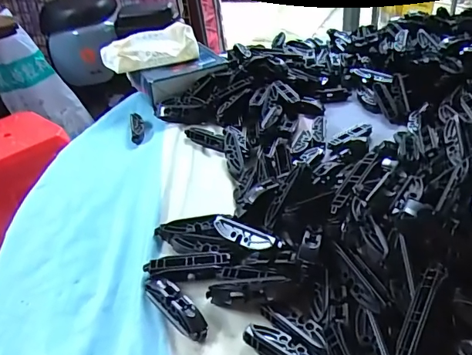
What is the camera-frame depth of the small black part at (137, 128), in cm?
67.3
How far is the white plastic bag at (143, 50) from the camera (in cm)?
75.2
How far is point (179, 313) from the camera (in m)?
0.378
